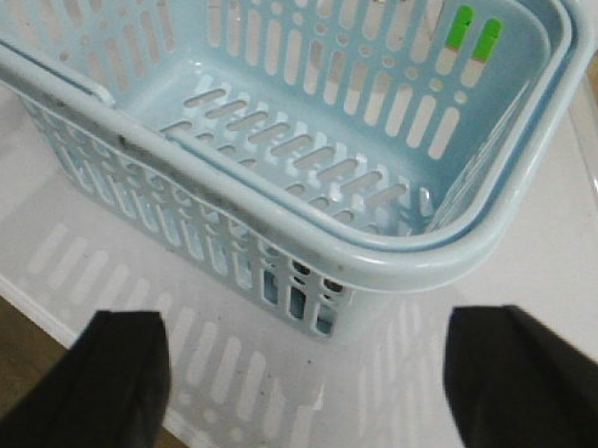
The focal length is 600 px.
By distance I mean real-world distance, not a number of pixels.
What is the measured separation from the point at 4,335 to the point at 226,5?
0.983 m

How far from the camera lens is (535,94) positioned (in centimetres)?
28.7

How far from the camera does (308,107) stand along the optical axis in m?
0.493

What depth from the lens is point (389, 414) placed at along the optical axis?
1.278 ft

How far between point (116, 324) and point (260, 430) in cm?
29.5

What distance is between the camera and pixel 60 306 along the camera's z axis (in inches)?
16.02

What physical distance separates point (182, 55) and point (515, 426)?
47.5 centimetres

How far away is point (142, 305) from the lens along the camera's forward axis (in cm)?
41.4

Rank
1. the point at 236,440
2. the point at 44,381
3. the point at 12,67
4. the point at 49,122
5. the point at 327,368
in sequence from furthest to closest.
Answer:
the point at 327,368, the point at 236,440, the point at 49,122, the point at 12,67, the point at 44,381

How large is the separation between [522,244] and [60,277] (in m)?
0.339

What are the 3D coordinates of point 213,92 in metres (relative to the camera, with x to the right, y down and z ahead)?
(-0.073, -0.112, 0.506)

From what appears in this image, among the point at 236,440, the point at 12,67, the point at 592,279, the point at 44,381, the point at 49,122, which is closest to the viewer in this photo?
the point at 44,381

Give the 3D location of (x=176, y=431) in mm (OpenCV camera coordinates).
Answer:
(-74, 126, 373)

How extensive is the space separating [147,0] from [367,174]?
0.698 feet

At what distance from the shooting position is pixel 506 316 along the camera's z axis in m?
0.108

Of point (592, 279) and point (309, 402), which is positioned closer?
point (309, 402)

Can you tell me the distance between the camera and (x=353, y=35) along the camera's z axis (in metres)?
0.417

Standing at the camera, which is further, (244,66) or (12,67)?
(244,66)

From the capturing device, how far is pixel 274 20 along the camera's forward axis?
0.447m

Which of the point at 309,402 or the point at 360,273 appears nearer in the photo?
the point at 360,273

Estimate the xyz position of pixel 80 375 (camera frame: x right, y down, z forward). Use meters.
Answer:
(-0.033, 0.023, 0.091)

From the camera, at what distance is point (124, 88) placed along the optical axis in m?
0.468

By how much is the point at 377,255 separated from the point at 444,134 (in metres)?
0.241
